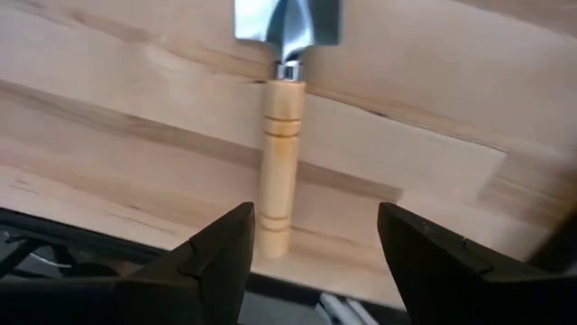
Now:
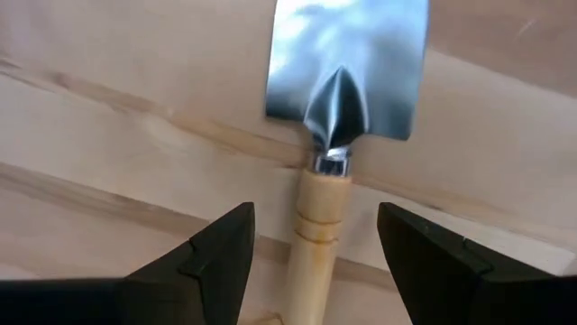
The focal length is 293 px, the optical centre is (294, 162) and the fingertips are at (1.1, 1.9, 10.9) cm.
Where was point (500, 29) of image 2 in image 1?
out of view
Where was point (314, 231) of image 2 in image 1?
[276, 127]
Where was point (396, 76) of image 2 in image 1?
out of view
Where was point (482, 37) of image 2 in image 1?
out of view
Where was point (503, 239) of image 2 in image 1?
[442, 143]
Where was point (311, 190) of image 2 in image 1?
[273, 95]
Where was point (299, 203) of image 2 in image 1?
[266, 109]
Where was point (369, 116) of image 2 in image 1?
[312, 30]
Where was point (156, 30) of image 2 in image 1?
out of view
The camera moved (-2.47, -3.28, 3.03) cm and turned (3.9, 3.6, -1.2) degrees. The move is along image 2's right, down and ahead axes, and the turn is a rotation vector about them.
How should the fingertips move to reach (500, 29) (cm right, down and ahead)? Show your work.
In image 1: out of view, so can't triangulate
Depth ≈ 9.4 cm
Right of the camera = (x - centre x) * depth / focal length = (500 - 294) * 9.4 / 293 = 6.6 cm
Down from the camera = (y - centre y) * depth / focal length = (29 - 162) * 9.4 / 293 = -4.3 cm
From the fingertips = (right, down, depth) - fingertips = (6.6, -4.3, 9.4) - (1.1, 1.9, 10.9) = (5.5, -6.2, -1.5) cm
Between the fingers? no
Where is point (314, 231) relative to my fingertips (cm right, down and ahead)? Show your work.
In image 1: (276, 127)
Lens distortion: small
Corrected for the turn = (276, 127) rotated by (-3.9, -3.6, 1.2) degrees = (258, 146)
Shift in y = 146 - 231 = -85 px
Pixels from centre = 146 - 162 = -16 px
Depth = (focal length * move down - pixels from centre * move ahead) / shift = (293 * (-3.28) - (-16) * 3.03) / (-85) = (-961.04 - (-48.48)) / (-85) = -912.56 / (-85) = 10.7 cm
Right of the camera = (x - centre x) * depth / focal length = (314 - 294) * 10.7 / 293 = 0.7 cm
Down from the camera = (y - centre y) * depth / focal length = (231 - 162) * 10.7 / 293 = 2.5 cm
From the fingertips = (right, down, depth) - fingertips = (0.7, 2.5, 10.7) - (1.1, 1.9, 10.9) = (-0.4, 0.6, -0.2) cm
Between the fingers? yes
